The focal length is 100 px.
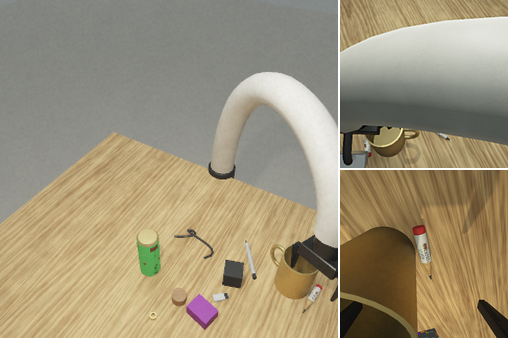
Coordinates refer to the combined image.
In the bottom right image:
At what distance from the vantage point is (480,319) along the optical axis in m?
0.242

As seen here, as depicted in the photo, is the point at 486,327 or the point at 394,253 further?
the point at 486,327

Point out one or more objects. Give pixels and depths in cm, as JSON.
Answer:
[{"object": "marker", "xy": [423, 247], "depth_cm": 12.9}, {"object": "mug", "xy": [368, 281], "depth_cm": 4.3}, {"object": "card", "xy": [428, 334], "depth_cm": 25.2}]

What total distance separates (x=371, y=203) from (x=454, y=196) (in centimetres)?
10.1

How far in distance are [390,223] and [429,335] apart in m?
0.286

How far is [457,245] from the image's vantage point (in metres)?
0.150

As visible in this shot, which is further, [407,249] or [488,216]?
[488,216]

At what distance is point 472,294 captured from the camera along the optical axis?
7.94 inches

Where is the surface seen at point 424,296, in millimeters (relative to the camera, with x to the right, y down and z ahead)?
(0, 83, 193)

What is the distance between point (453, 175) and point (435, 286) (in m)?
0.165

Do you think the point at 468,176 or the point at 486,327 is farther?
the point at 486,327

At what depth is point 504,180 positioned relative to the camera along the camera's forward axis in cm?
11.9

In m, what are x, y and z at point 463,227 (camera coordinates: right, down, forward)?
(0.055, -0.037, 0.139)

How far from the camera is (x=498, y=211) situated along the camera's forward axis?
0.134m

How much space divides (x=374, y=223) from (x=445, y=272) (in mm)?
132

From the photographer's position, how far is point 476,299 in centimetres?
20.9

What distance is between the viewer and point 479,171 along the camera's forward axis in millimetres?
113

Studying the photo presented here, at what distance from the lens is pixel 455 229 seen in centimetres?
13.9
